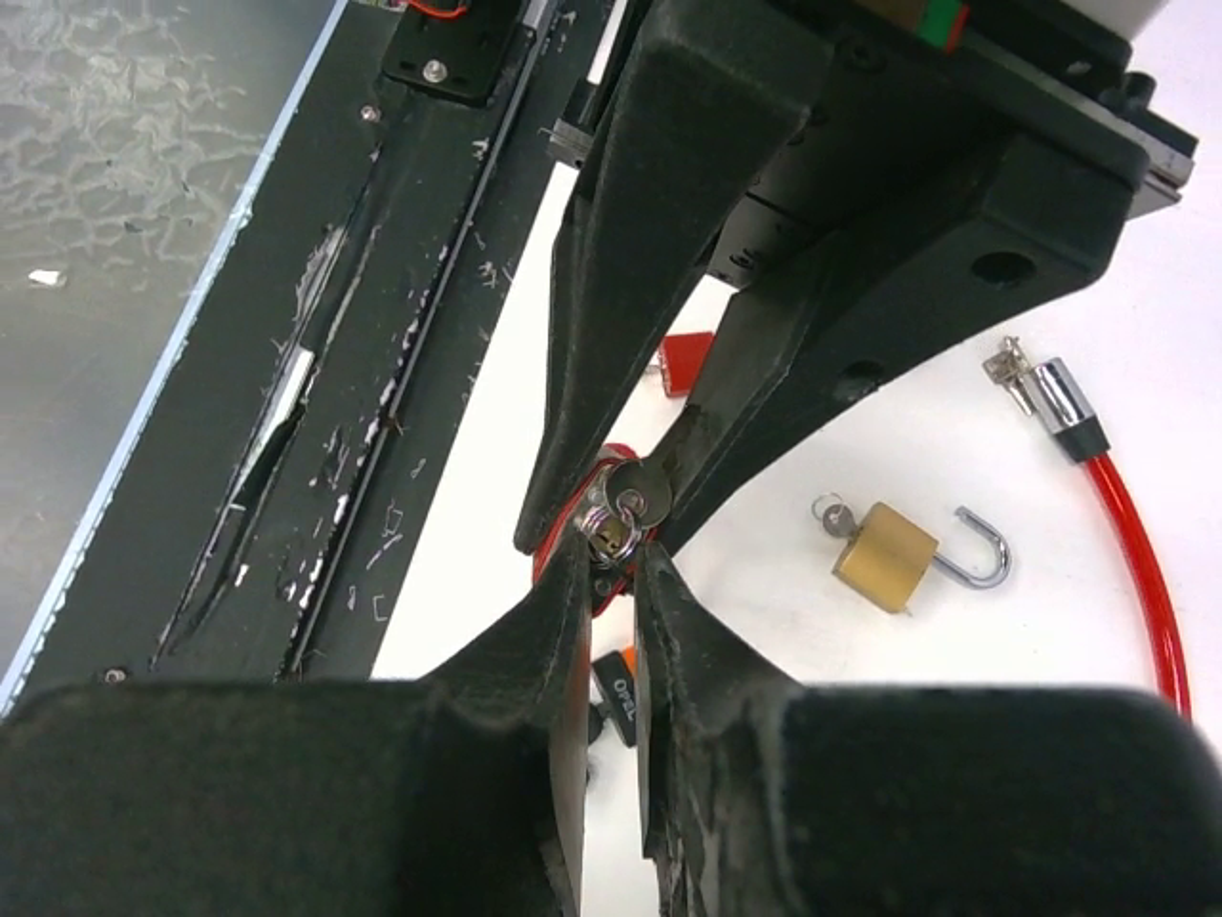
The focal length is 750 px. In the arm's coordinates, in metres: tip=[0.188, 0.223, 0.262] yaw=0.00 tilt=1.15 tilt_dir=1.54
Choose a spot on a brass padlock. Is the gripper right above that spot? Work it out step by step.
Brass padlock: pixel (888, 554)
Where the gripper would land: (613, 562)
Gap right in the picture: about 0.160 m
Gap up in the picture: about 0.041 m
Picture right, in the arm's axes = (cos(yaw), sin(yaw)) = (cos(0.00), sin(0.00)) = (1.000, 0.000)
Picture up, in the arm's axes = (-sin(yaw), cos(yaw)) = (0.000, 1.000)
Move = gap right * picture right + gap up * picture up = 0.160 * (1.000, 0.000) + 0.041 * (0.000, 1.000) = (0.160, 0.041) m
New position = tip + move = (0.188, 0.223) + (0.160, 0.041) = (0.348, 0.264) m
Length of the move = sqrt(0.160^2 + 0.041^2) = 0.165 m
Lined up (within 0.02 m)? 0.165 >= 0.02, so no
